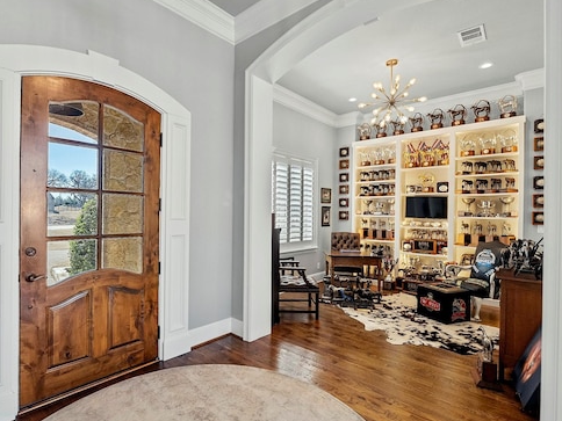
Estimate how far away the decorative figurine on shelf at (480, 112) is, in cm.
538.7
